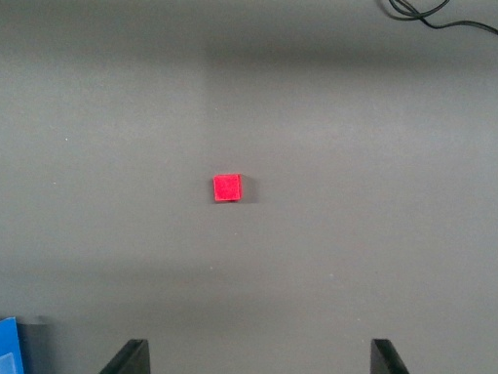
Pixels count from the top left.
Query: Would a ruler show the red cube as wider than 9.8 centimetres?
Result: no
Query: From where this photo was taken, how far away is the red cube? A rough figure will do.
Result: 56 centimetres
